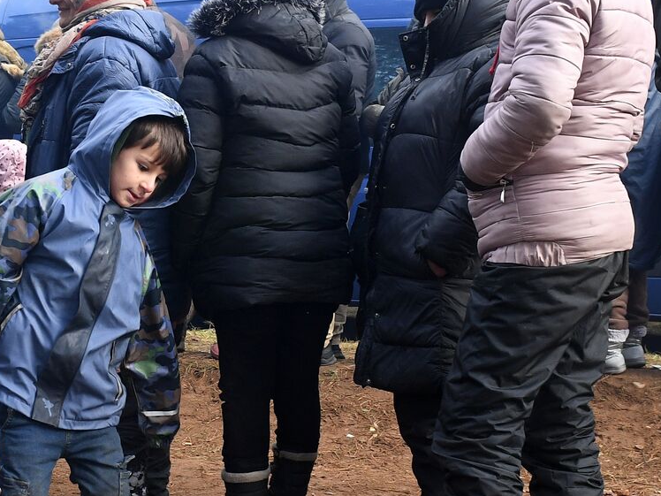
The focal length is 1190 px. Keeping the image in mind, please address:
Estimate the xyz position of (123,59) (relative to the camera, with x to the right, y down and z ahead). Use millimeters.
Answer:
(-748, -679, 4312)

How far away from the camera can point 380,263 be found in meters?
3.98

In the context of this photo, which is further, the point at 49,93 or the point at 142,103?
the point at 49,93

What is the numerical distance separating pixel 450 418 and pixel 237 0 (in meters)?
1.75

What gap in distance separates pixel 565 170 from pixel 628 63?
36 cm

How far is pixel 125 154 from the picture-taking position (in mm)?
3616

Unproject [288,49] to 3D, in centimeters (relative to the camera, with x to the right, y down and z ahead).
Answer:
(-15, -71, 429)

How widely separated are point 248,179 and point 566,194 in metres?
1.30

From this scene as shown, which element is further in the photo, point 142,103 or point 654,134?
point 654,134

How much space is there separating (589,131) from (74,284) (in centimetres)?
154

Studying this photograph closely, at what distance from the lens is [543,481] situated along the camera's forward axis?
3.56 metres

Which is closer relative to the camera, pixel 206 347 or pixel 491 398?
pixel 491 398

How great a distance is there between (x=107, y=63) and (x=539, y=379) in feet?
6.35

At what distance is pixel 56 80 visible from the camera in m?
4.44

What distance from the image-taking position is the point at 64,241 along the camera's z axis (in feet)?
11.4

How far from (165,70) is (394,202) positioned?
3.96ft

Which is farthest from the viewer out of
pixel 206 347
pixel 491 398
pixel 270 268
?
pixel 206 347

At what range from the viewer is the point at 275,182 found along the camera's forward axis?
425 centimetres

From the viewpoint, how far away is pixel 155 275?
375cm

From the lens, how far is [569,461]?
3.56 m

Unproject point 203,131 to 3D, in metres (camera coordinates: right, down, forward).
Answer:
(-0.44, -0.41, 4.16)

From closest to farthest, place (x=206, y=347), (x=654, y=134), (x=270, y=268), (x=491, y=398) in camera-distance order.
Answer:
1. (x=491, y=398)
2. (x=270, y=268)
3. (x=654, y=134)
4. (x=206, y=347)

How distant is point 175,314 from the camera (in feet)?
14.9
